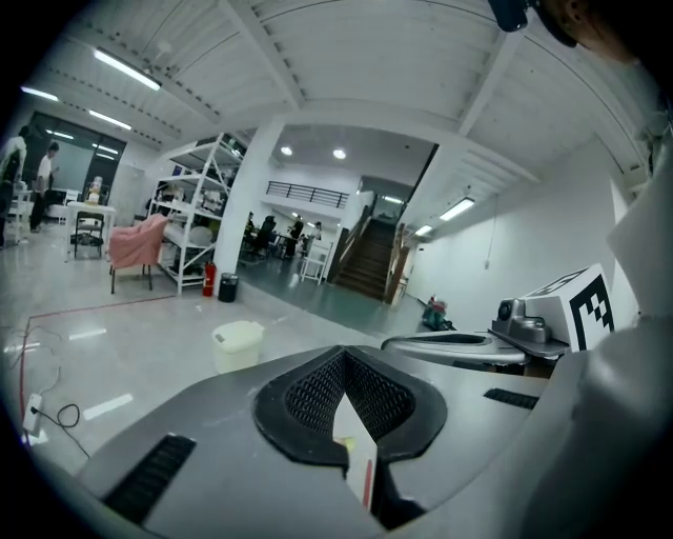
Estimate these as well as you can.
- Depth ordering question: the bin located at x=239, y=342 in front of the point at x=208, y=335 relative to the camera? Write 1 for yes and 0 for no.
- 1
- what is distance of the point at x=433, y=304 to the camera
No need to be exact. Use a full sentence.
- Seen from the camera, the point at x=433, y=304 lies at a depth of 2.4 m.
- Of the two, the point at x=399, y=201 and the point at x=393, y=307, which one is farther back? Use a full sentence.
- Seen from the camera, of the point at x=399, y=201 and the point at x=393, y=307 the further one is the point at x=399, y=201.
